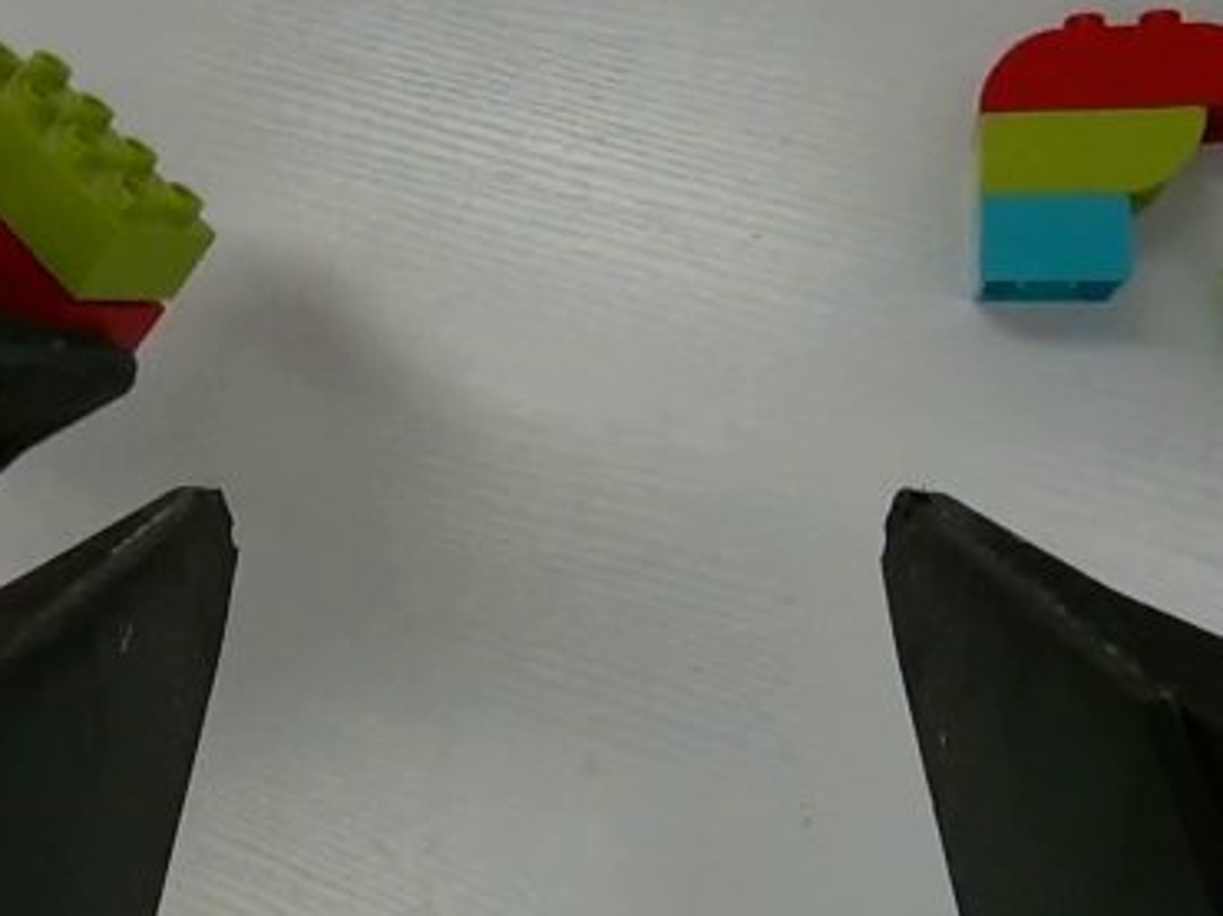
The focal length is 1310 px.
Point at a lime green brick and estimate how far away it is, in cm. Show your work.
Location: (80, 193)
Opposite edges: (8, 221), (111, 118)
Size in the image = √((111 − 8)² + (221 − 118)²) = 146 px
True size ≈ 3.1 cm
Depth = focal length × true size ÷ size in the image = 1310 × 3.1 ÷ 146 = 27.8 cm
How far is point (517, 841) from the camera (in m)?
0.325
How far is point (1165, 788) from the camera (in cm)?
7.8
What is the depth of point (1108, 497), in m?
0.300
